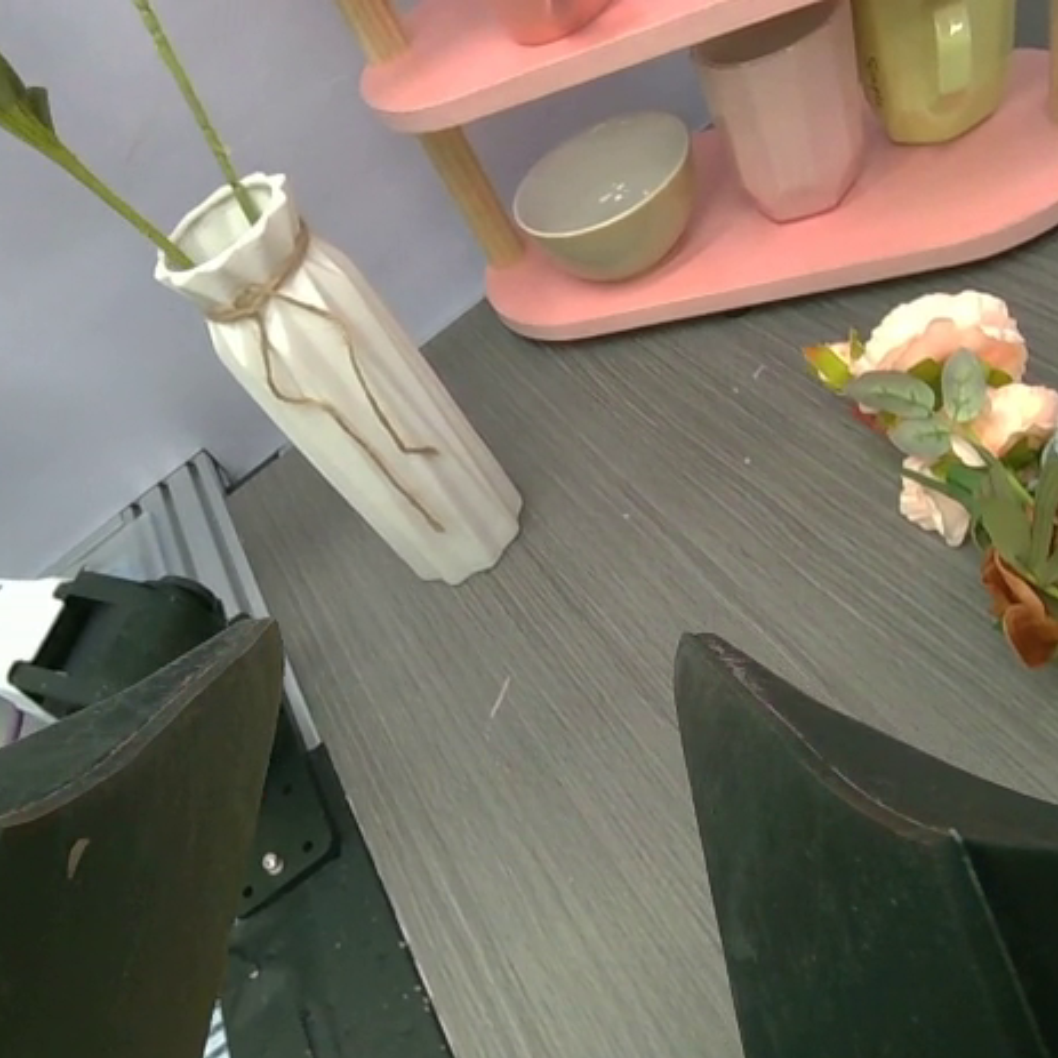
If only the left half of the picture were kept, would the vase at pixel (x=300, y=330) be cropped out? no
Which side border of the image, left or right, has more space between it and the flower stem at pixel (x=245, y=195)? right
